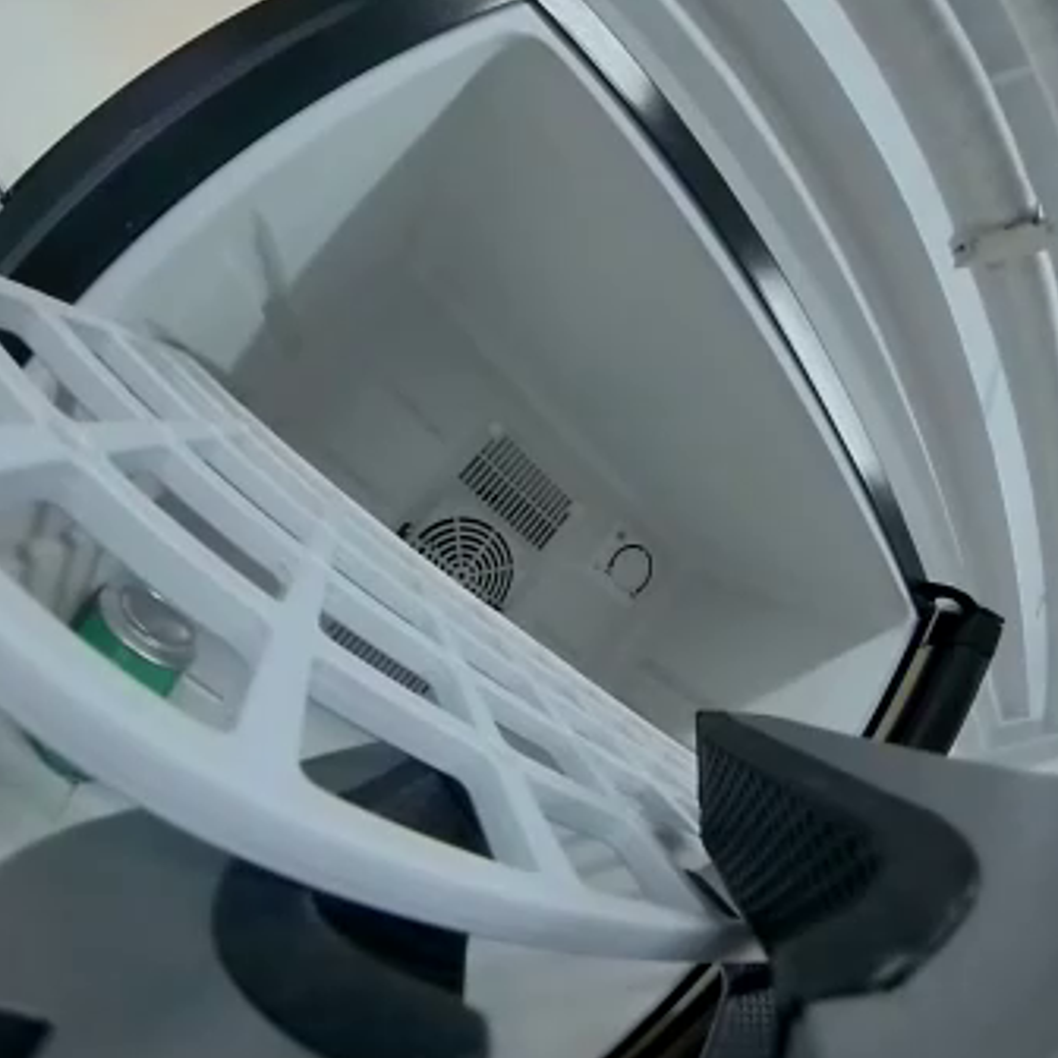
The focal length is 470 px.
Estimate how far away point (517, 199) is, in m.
0.18
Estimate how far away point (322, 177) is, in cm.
11.5
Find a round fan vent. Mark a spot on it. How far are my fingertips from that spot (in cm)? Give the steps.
Where the fingertips would meet: at (617, 692), depth: about 11.0 cm
Round fan vent: at (461, 546), depth: about 32.1 cm
Ahead = object depth - fingertip depth = 32.1 - 11.0 = 21.1 cm
Right of the fingertips: about -9.3 cm
Down from the fingertips: about -0.3 cm
Straight-line distance = sqrt(ahead^2 + right^2 + down^2) = sqrt(21.1^2 + (-9.3)^2 + (-0.3)^2) = 23.1 cm
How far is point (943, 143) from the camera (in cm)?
57.4
